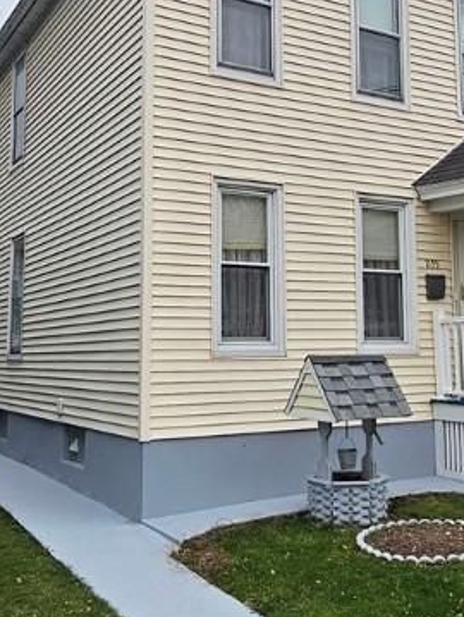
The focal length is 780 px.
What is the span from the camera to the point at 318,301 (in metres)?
8.73

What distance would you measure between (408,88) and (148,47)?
348cm

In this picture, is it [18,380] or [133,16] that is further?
[18,380]

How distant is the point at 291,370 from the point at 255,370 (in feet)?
1.43

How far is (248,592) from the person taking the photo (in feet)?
18.5

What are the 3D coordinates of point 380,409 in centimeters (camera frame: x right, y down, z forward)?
(138, 92, 721)

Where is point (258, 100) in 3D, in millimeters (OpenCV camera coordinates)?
(302, -2324, 8569)

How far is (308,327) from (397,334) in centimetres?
137

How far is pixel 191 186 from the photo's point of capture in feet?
26.5

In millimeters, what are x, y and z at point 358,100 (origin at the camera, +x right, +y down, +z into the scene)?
(1526, -2513, 9190)

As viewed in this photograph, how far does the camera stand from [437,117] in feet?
32.2

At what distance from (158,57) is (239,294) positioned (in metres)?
2.61

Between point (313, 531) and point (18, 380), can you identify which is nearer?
point (313, 531)

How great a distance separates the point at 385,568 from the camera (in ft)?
19.3

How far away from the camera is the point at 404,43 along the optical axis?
957 centimetres

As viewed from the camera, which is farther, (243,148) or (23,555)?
(243,148)

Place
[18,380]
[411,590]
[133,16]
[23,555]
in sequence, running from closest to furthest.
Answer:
[411,590] → [23,555] → [133,16] → [18,380]

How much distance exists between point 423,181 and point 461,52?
210 centimetres

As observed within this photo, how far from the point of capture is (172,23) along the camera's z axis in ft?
26.5

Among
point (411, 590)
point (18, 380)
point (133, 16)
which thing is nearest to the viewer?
point (411, 590)

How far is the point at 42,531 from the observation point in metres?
7.68

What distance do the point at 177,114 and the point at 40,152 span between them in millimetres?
4204

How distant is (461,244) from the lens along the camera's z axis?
9866 mm
